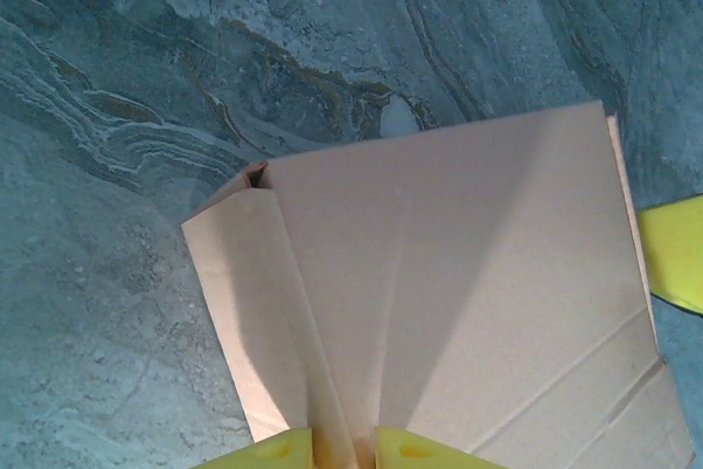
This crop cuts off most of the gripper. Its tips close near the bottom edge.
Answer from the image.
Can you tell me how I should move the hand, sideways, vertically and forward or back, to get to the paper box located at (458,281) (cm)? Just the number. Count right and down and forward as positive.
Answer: 2.8, -2.5, 3.0
